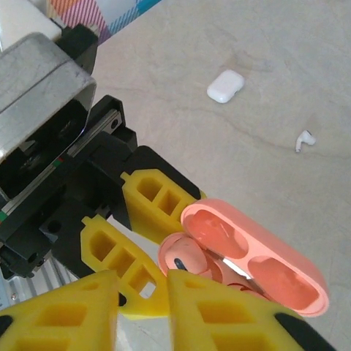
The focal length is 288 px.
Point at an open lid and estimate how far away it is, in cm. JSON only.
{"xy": [264, 259], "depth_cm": 11.0}
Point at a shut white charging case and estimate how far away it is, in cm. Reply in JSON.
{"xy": [225, 84], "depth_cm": 47.7}
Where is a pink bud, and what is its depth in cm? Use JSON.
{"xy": [184, 257], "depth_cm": 11.5}
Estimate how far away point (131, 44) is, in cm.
61.8
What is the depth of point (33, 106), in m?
0.074
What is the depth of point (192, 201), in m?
0.137
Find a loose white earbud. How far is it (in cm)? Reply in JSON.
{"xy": [302, 139], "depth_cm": 41.2}
